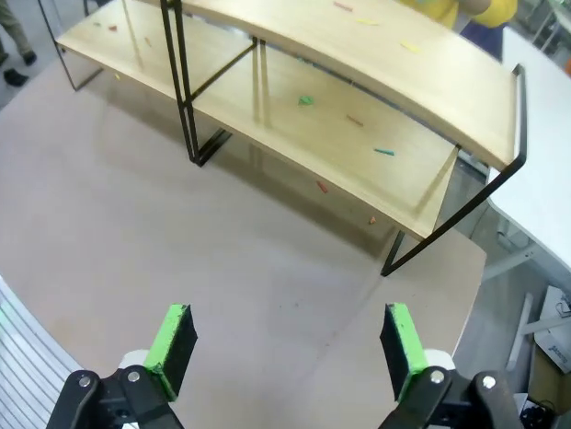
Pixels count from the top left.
Does the spot at pixel [228, 92] fall at a range of less than 30 inches from the camera? -> yes
More than 30 inches between the camera and the spot at pixel [124, 340]? -> no
Which is closest to the camera between the spot at pixel [281, 240] and the spot at pixel [548, 355]? -> the spot at pixel [281, 240]
How far does the camera sit from the spot at pixel [297, 347]? A rough figure will do. -> approximately 19 inches
What's the depth to the spot at pixel [118, 209]? A rough figure will do. -> approximately 22 inches
